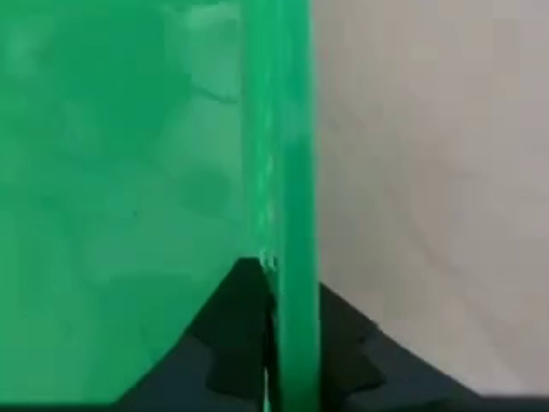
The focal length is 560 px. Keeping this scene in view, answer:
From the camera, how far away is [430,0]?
134mm

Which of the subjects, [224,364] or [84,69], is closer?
[224,364]

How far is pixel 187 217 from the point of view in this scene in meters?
0.142

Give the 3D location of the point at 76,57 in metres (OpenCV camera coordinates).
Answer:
(-0.055, -0.041, 0.146)

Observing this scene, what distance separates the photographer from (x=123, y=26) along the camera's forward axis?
0.144m

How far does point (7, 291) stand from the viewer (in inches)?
5.80

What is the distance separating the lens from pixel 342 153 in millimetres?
137

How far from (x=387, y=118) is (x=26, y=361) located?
115 millimetres

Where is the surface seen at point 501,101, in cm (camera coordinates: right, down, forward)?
(5.2, -2.4, 13.2)

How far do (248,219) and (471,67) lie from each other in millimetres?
63

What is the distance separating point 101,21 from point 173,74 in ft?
0.085

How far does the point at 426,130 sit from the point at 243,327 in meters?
0.080

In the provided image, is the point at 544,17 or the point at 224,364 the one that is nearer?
the point at 224,364

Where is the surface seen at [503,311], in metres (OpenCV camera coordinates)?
(0.051, 0.024, 0.131)

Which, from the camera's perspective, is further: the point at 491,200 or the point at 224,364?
the point at 491,200

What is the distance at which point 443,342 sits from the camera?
133 mm

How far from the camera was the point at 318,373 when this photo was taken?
70mm

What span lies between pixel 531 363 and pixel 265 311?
0.080m

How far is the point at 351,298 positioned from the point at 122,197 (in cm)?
6.4

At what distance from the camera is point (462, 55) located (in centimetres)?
13.3

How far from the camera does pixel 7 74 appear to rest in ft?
0.485
